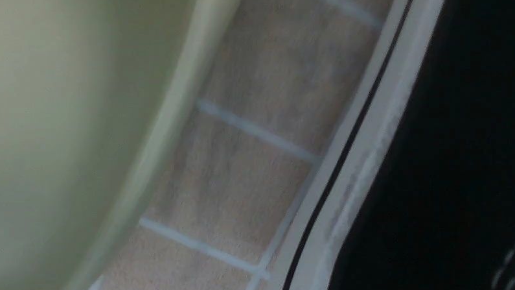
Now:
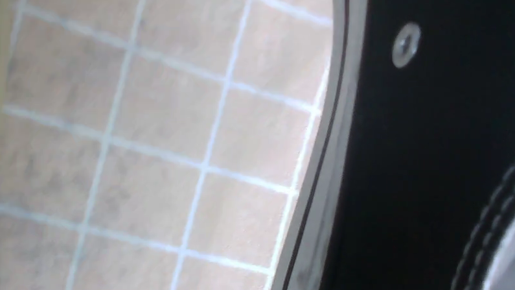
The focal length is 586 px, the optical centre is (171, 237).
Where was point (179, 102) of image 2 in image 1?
out of view
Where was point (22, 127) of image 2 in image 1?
out of view
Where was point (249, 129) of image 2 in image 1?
out of view
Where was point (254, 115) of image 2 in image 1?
out of view
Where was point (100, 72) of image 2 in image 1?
out of view
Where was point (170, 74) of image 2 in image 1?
out of view
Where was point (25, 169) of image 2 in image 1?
out of view
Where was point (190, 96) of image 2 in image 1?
out of view
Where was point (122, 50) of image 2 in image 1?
out of view
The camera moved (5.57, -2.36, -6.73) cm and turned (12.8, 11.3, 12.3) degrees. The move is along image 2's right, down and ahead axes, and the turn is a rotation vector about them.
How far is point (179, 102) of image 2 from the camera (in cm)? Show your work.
Same point in image 1: out of view, so can't triangulate
Depth: about 26.6 cm
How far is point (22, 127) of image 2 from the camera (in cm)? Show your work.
Same point in image 1: out of view, so can't triangulate
Depth: about 24.8 cm
